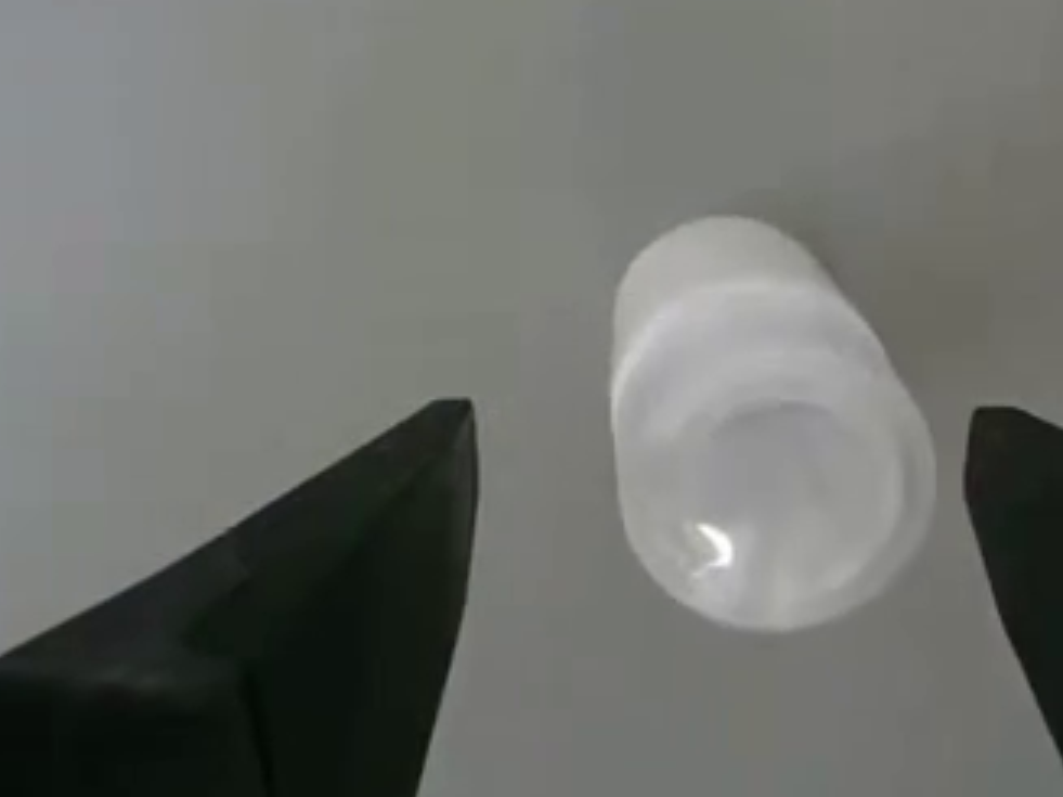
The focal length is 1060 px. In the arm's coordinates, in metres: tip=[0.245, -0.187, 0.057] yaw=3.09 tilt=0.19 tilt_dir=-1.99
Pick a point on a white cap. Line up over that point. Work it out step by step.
White cap: at (772, 434)
Where the gripper would land: (730, 447)
Offset right in the picture ≈ 0.004 m
Offset up in the picture ≈ 0.002 m
Picture right, in the arm's axes = (cos(yaw), sin(yaw)) = (cos(3.09), sin(3.09)) = (-0.999, 0.052)
Picture up, in the arm's axes = (-sin(yaw), cos(yaw)) = (-0.052, -0.999)
Move = offset right · picture right + offset up · picture up = 0.004 · (-0.999, 0.052) + 0.002 · (-0.052, -0.999) = (-0.004, -0.002) m
Target = tip + move = (0.245, -0.187) + (-0.004, -0.002) = (0.241, -0.189) m
Length of the move = √((-0.004)² + (-0.002)²) = 0.004 m
Already lined up (within 0.02 m)? 0.004 < 0.02, so yes
